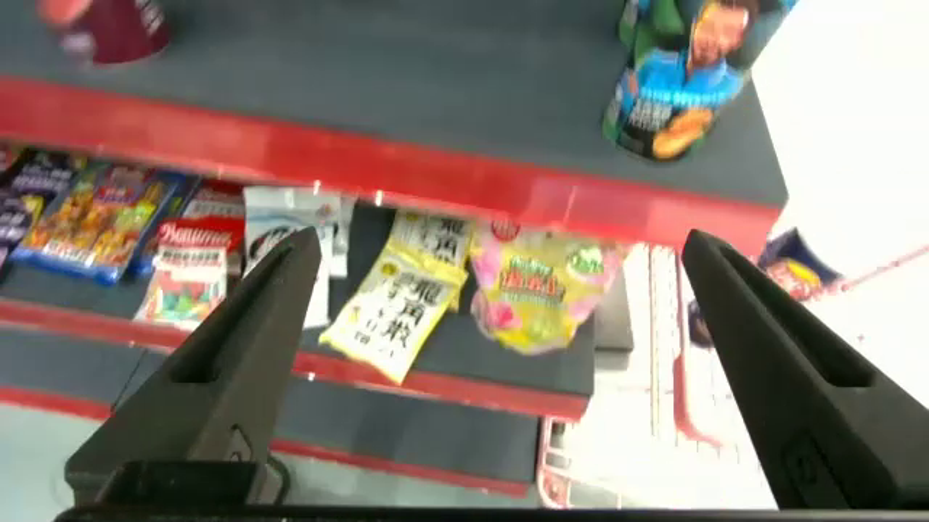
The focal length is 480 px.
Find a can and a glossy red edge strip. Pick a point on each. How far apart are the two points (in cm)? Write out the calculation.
Can: pixel (111, 31), depth ≈ 29.2 cm
Glossy red edge strip: pixel (227, 145), depth ≈ 31.0 cm
Offset across the image ≈ 9.2 cm
Depth offset = 31.0 - 29.2 = 1.8 cm
Total distance = √(offset across the image² + depth offset²) = √(9.2² + 1.8²) = 9.4 cm
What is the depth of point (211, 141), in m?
0.310
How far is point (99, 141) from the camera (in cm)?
31.9
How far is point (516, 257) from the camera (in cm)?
57.8
